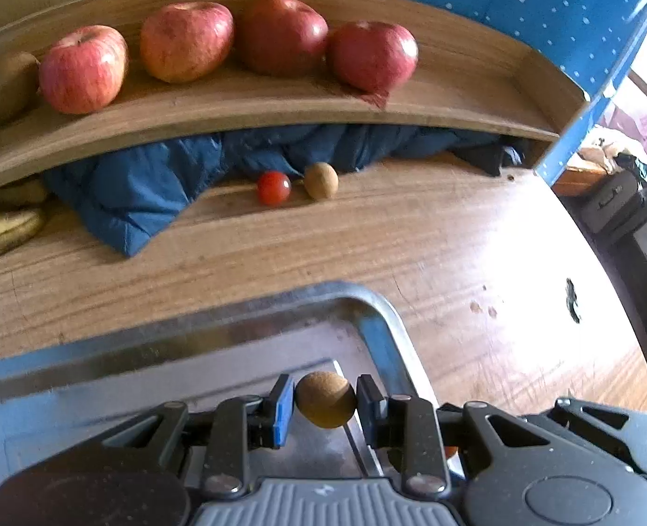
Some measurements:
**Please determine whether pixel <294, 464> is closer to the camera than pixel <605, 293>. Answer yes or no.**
Yes

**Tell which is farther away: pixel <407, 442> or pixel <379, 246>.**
pixel <379, 246>

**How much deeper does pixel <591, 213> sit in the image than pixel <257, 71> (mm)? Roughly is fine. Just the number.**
1405

